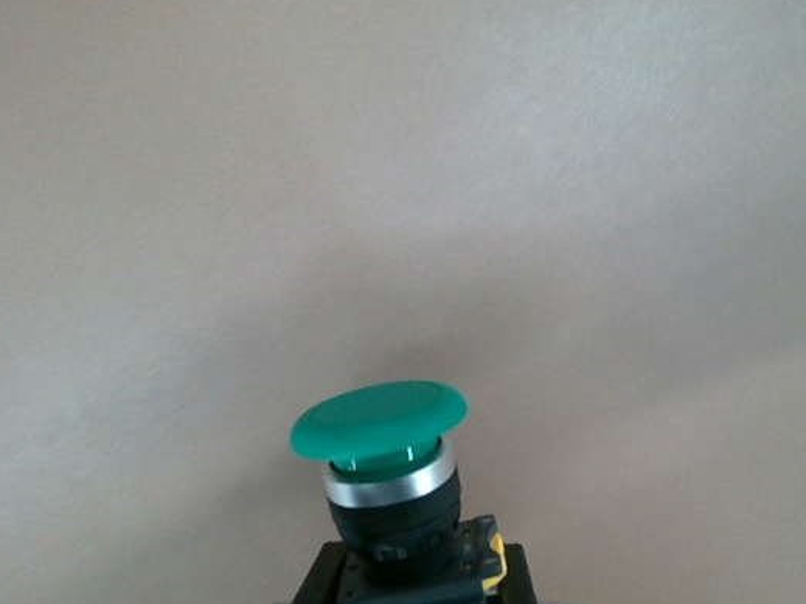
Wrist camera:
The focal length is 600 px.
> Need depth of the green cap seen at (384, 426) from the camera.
Close to 130 mm.
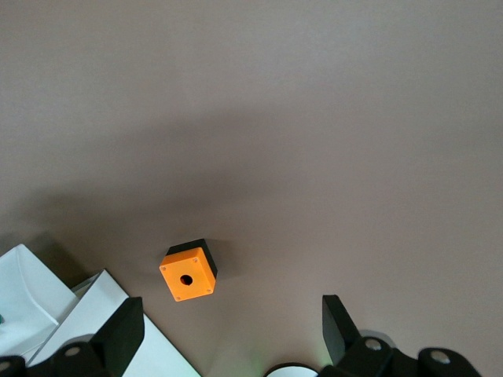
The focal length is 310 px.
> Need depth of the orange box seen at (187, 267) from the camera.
Close to 512 mm.
